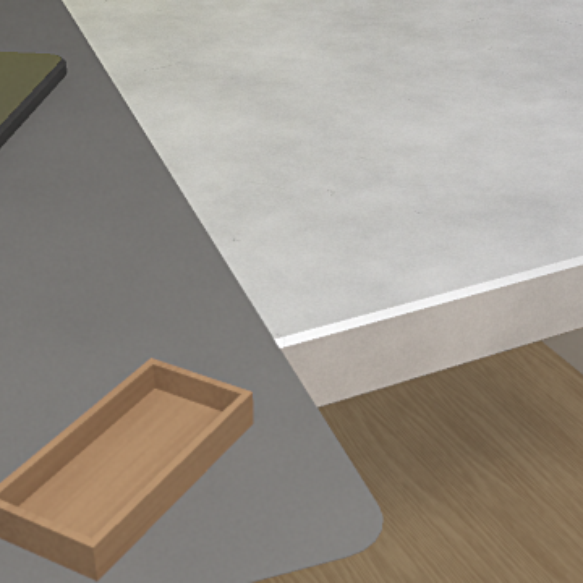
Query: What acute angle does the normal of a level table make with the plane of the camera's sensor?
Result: approximately 31°
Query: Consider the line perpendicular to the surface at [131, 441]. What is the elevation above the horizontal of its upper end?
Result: approximately 90°
